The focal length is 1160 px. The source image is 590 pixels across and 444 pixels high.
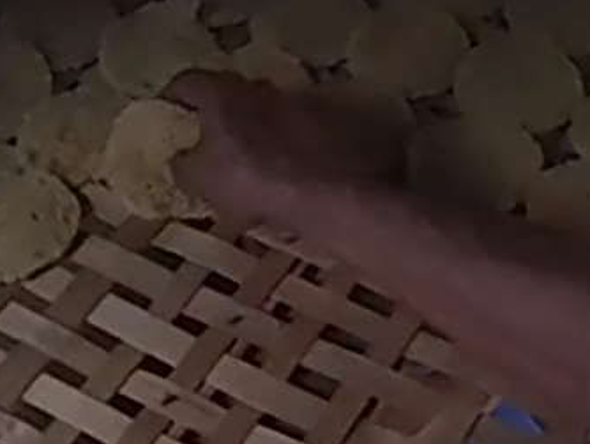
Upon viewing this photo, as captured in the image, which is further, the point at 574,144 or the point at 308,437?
the point at 574,144

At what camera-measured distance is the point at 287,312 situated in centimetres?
64.9

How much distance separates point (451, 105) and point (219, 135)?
175mm

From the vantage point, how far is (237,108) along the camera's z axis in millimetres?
631

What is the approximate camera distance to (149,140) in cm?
70.4

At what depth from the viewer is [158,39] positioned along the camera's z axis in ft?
2.549

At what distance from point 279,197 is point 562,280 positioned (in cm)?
16.8

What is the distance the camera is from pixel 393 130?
720 mm

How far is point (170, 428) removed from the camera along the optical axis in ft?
1.991

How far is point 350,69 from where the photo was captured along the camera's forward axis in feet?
2.462

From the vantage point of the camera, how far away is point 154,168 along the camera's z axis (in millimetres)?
697

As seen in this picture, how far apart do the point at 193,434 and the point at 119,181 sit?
0.563 feet

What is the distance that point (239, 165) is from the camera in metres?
0.608

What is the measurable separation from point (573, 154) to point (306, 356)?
207 millimetres

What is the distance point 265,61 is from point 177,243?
14.8cm

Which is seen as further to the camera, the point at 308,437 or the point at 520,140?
the point at 520,140

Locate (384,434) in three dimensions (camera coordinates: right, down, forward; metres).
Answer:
(0.046, 0.109, 0.591)

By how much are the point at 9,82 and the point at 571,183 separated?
0.356m

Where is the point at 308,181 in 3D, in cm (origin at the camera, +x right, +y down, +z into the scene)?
(0.7, -2.0, 57.8)

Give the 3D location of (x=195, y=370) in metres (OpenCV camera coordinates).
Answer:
(-0.053, 0.080, 0.627)
